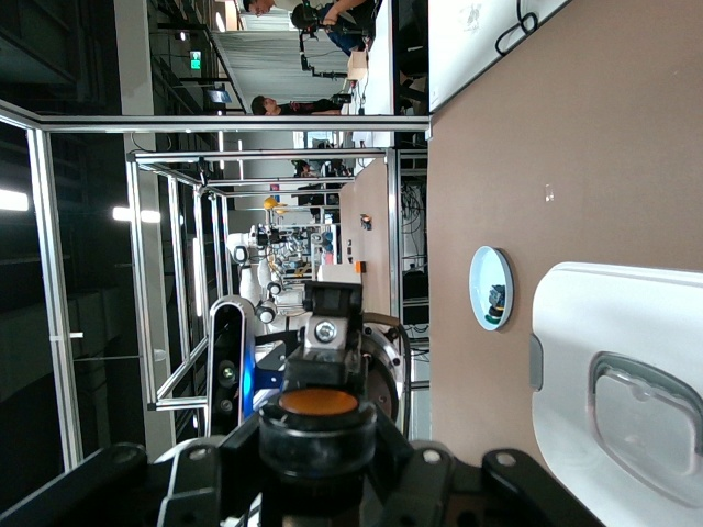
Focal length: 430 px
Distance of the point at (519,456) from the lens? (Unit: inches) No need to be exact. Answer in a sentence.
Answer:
From the viewpoint of this photo, the point at (519,456) is 4 in away.
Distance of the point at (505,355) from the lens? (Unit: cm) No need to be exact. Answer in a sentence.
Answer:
The point at (505,355) lies at roughly 89 cm from the camera.
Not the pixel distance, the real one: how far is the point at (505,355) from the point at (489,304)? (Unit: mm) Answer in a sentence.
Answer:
The actual distance between the point at (505,355) and the point at (489,304) is close to 110 mm.
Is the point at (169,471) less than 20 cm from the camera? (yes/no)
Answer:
Yes.
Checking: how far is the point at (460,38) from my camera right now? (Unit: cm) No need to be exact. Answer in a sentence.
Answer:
In this image, the depth of the point at (460,38) is roughly 106 cm.
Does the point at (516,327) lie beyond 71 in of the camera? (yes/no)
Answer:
No.
